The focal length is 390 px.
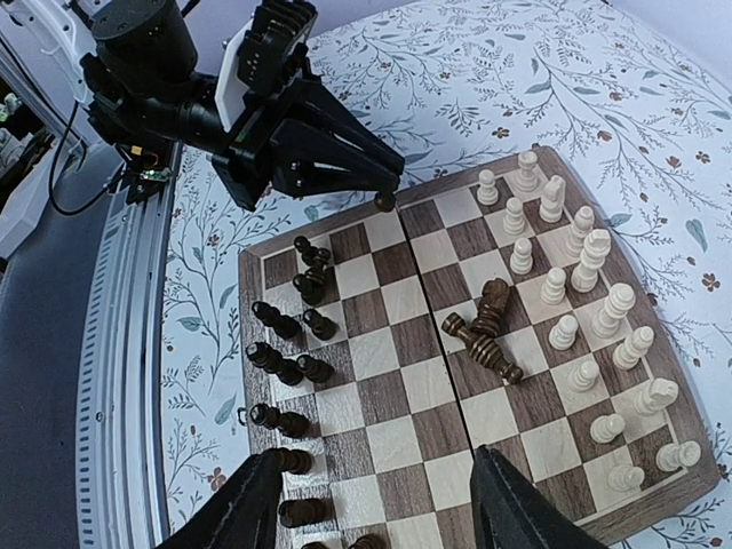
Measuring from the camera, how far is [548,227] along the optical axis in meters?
0.259

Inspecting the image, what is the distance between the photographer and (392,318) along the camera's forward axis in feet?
0.849

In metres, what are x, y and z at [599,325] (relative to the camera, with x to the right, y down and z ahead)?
(0.139, 0.032, 0.205)

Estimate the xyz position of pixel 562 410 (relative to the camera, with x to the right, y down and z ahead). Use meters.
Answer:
(0.113, 0.080, 0.198)

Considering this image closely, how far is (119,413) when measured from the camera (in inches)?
12.31

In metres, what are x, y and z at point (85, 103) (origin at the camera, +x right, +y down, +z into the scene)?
(-0.352, -0.210, 0.366)

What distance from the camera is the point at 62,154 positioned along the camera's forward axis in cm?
65.7

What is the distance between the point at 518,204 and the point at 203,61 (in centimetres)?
66.4

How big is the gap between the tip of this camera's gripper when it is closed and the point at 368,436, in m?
0.139

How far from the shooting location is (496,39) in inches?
17.31

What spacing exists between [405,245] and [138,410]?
28.7 cm

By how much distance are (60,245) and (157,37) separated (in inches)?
20.43

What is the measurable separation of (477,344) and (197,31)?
705 millimetres

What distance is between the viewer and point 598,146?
31.0 cm

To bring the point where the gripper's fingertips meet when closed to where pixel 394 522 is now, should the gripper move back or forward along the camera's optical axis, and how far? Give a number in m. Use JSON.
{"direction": "forward", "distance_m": 0.100}

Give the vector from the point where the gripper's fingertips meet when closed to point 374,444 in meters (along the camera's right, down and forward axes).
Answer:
(0.003, 0.052, 0.127)

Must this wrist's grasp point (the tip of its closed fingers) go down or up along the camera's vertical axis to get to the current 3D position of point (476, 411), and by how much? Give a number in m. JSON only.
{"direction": "down", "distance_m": 0.029}

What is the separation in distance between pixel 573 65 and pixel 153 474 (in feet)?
2.006

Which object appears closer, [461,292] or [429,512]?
[429,512]

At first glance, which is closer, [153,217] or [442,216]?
[442,216]

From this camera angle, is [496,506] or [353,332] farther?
[353,332]

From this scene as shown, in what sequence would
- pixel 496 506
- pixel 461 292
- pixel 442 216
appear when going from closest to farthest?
1. pixel 496 506
2. pixel 461 292
3. pixel 442 216

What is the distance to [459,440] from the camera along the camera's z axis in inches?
8.17

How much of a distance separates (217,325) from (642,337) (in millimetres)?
322

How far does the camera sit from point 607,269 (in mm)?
230

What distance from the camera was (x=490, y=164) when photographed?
302 millimetres

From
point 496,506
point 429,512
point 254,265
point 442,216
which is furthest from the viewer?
point 254,265
